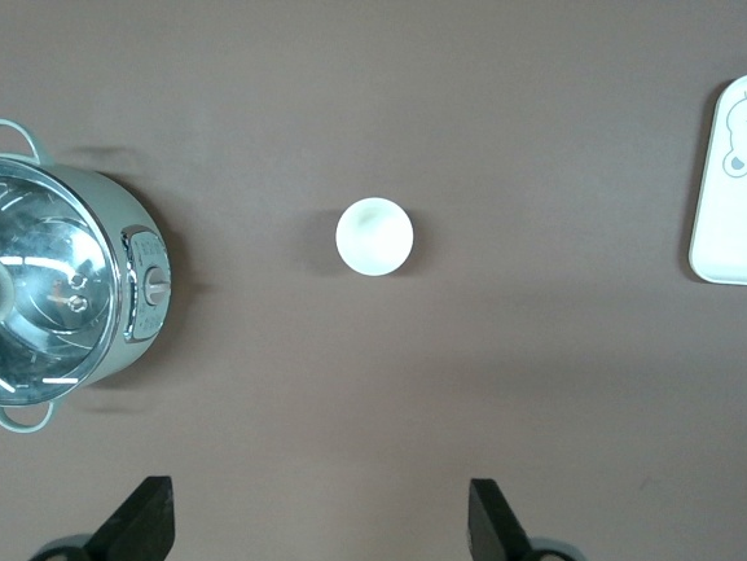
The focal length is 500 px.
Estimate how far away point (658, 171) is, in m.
0.556
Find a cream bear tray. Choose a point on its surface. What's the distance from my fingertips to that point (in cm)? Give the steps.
Where the fingertips would meet: pixel (320, 506), depth ≈ 16.4 cm
Cream bear tray: pixel (726, 245), depth ≈ 55.6 cm
Forward = object depth − fingertip depth = 55.6 − 16.4 = 39.2 cm
Right of the fingertips ≈ 43.0 cm
Down from the fingertips ≈ -14.2 cm
Straight-line distance = √(forward² + right² + down²) = √(39.2² + 43.0² + (-14.2)²) = 59.9 cm
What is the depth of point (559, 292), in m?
0.584
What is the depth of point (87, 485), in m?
0.659
